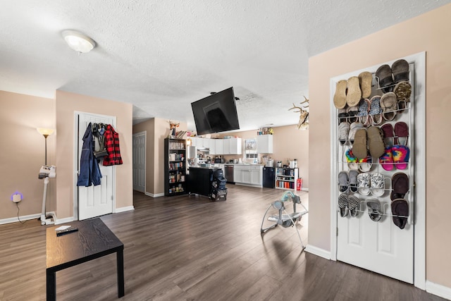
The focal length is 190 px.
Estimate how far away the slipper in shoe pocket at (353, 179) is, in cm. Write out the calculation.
Endpoints: (354, 170), (352, 192)
Real size ≈ 24.3 cm
Size in pixels = √((354 − 352)² + (192 − 170)²) = 22 px
Depth = focal length × real size / size in pixels = 190 × 24.3 / 22 = 209.9 cm
